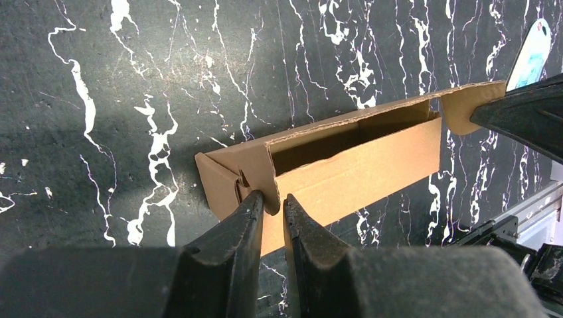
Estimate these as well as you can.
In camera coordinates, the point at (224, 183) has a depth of 19 cm.
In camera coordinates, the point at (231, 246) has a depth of 8 cm.
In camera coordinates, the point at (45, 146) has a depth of 19 cm.
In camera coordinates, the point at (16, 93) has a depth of 18 cm.
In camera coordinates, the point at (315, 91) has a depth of 28 cm.
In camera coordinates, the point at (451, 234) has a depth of 44 cm.
